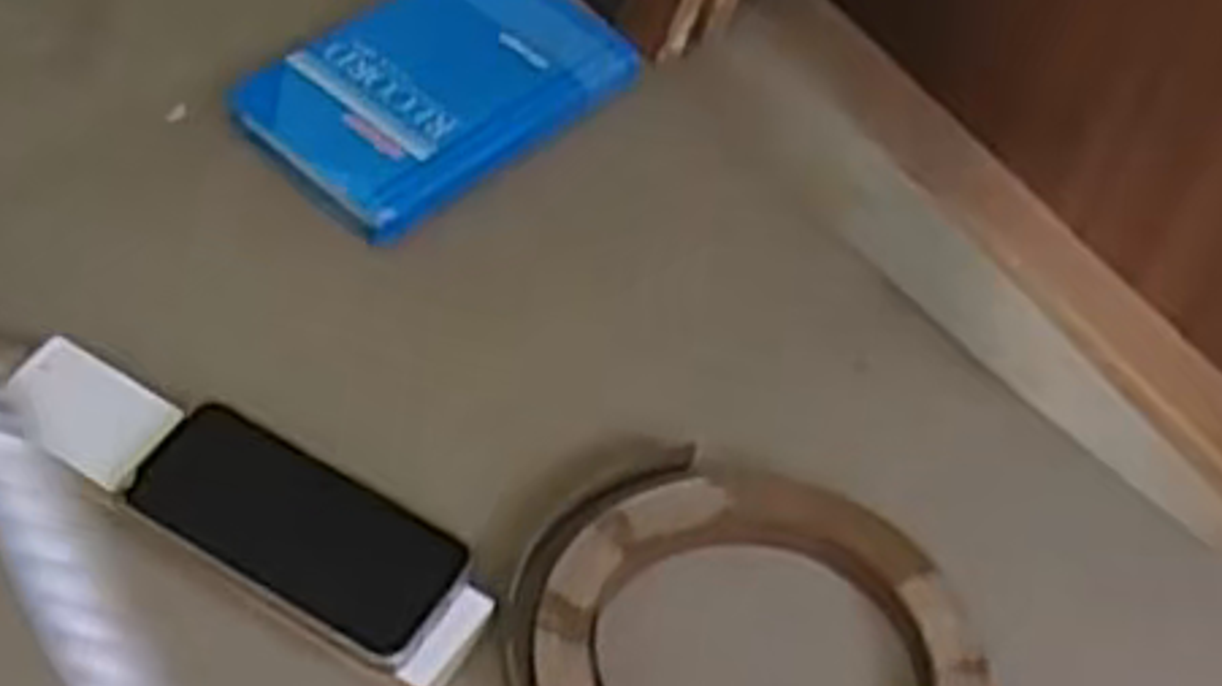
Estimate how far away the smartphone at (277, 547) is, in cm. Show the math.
Opposite edges: (157, 444), (436, 611)
Real size across the line of sight ≈ 15.9 cm
Size in pixels = √((436 − 157)² + (611 − 444)²) = 325 px
Focal length ≈ 1710 px
Distance = focal length × real size ÷ size in pixels = 1710 × 15.9 ÷ 325 = 83.7 cm
